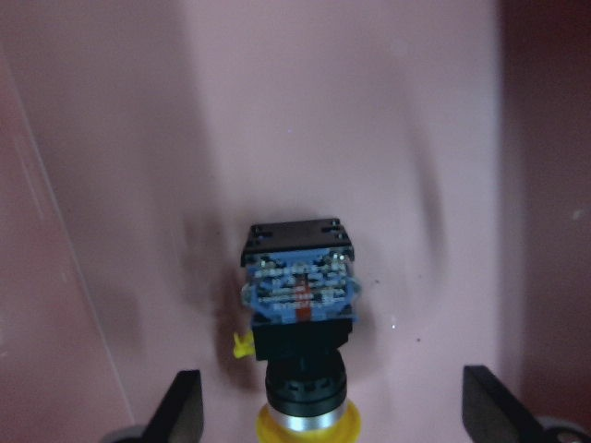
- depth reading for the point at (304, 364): 14.0 cm
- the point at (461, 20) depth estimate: 13.5 cm
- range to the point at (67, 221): 14.8 cm
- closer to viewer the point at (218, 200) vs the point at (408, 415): The point at (218, 200)
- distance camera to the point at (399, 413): 18.3 cm
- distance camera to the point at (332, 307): 13.3 cm
